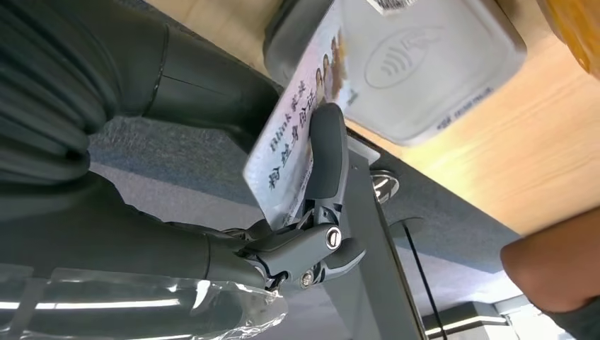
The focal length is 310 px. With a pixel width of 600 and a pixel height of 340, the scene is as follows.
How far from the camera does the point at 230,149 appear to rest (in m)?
1.166

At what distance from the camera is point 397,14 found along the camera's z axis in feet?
0.450
